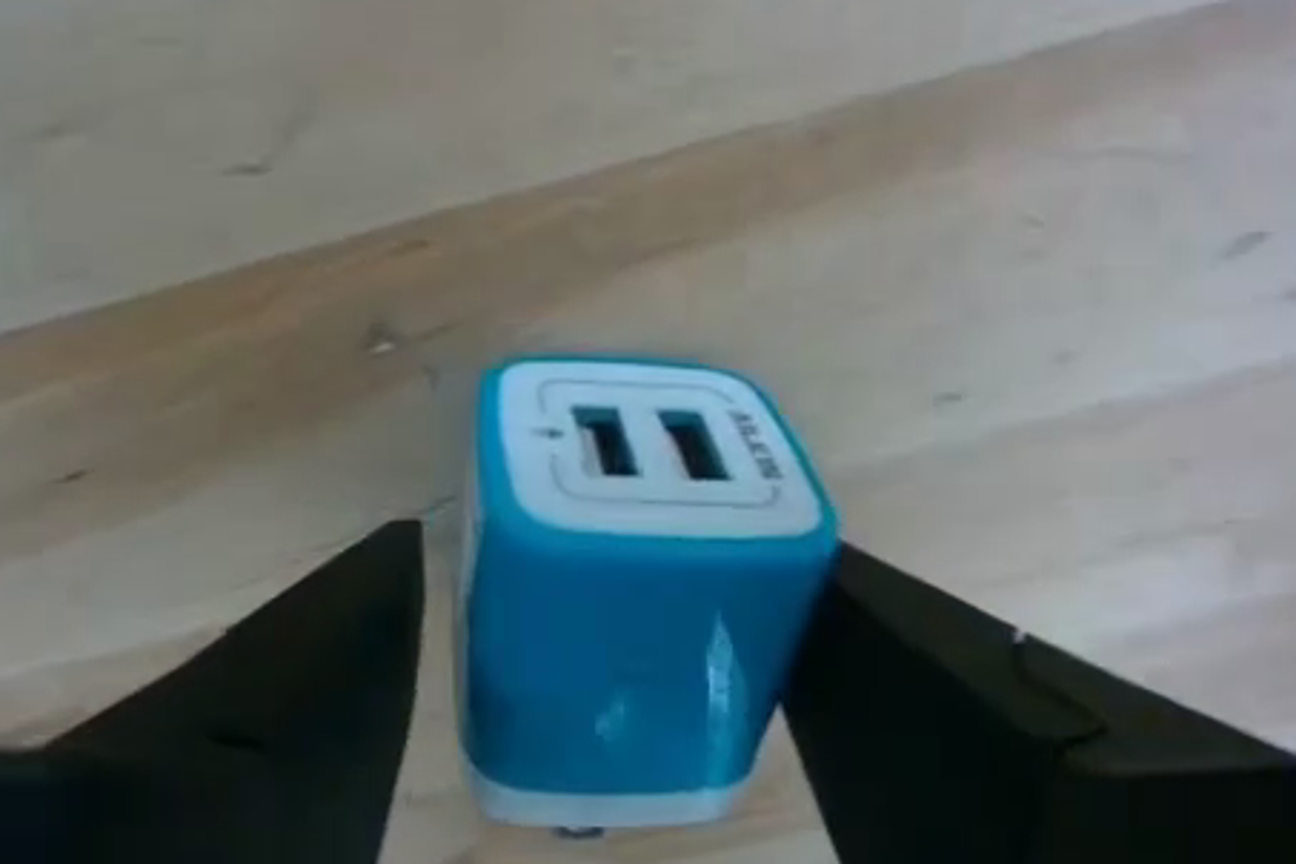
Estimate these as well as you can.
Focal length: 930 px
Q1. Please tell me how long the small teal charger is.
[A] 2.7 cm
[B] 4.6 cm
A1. B

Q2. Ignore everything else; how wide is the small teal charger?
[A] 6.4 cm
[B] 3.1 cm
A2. B

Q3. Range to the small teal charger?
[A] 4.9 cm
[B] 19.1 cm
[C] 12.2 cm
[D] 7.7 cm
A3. D

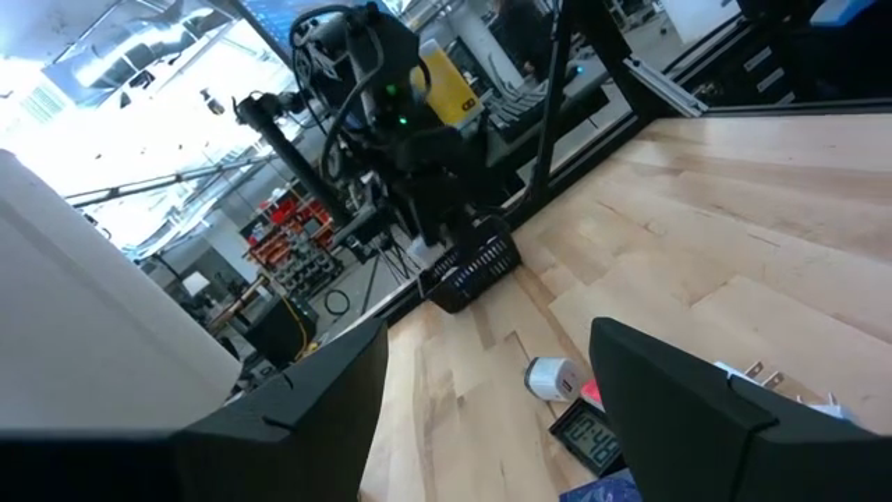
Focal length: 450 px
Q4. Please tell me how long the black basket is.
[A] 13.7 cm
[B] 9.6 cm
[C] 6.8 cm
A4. A

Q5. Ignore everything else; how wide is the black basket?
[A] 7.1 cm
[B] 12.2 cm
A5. A

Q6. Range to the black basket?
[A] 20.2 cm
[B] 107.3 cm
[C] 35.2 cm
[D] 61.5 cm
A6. D

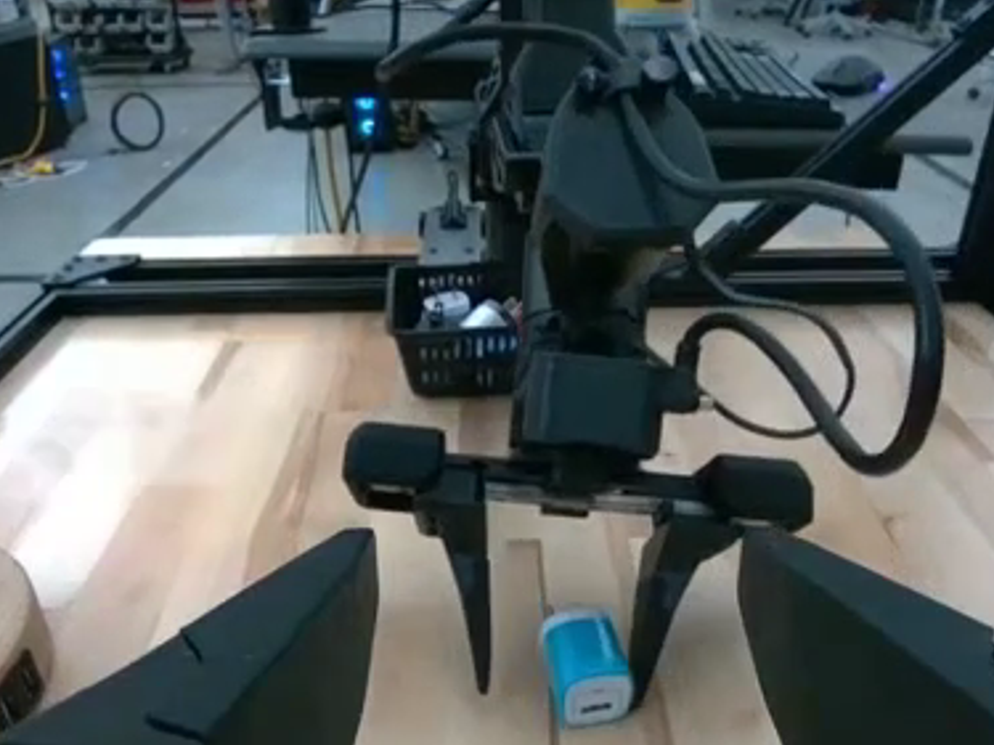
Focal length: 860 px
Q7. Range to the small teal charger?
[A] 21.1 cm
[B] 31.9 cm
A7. B

